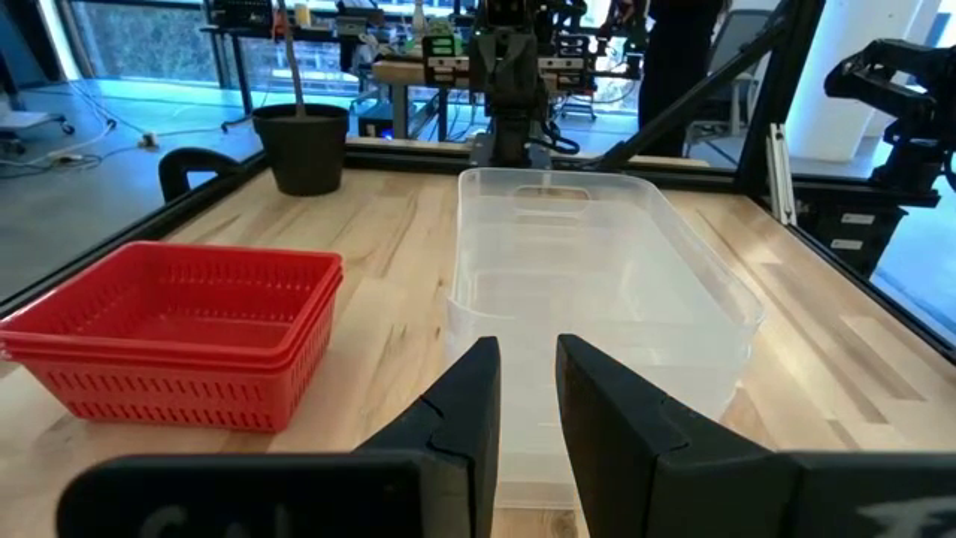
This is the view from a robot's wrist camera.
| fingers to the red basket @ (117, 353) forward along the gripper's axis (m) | 0.126 |
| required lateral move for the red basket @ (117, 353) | left |
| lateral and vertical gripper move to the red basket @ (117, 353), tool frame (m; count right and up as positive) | -0.203, -0.070 |
